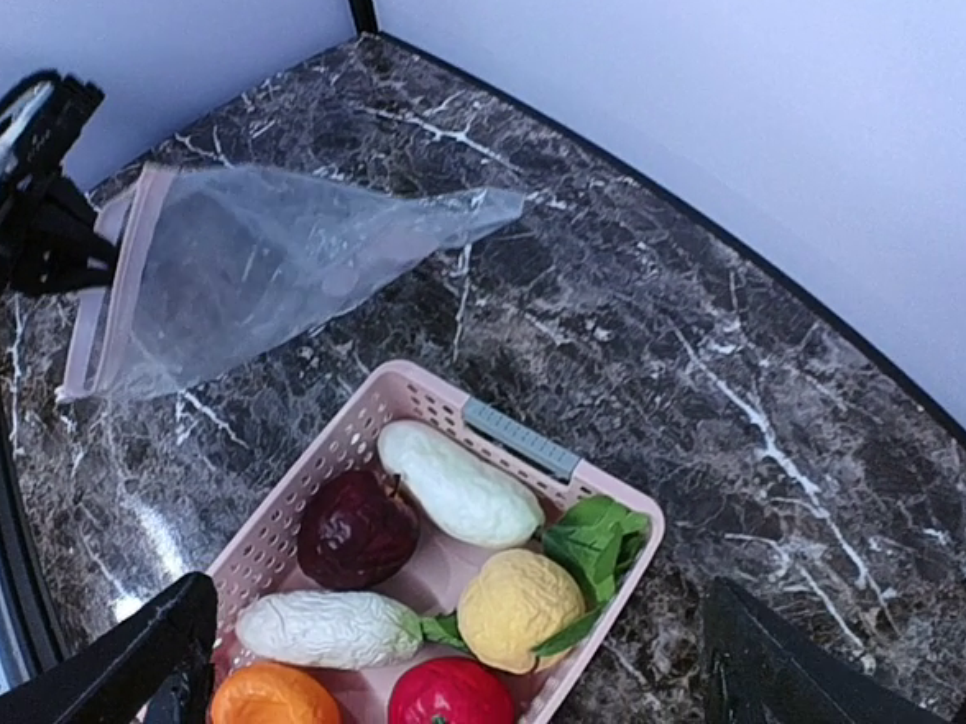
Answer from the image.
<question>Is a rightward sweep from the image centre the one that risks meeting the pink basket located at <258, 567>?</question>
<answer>No</answer>
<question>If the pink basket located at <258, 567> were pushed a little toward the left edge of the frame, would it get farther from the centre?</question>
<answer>Yes</answer>
